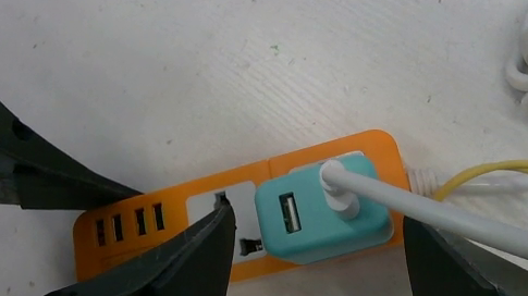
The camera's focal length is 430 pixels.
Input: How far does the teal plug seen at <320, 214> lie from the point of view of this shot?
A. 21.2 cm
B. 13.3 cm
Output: B
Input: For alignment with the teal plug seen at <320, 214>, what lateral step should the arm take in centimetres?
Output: 0.1 cm right
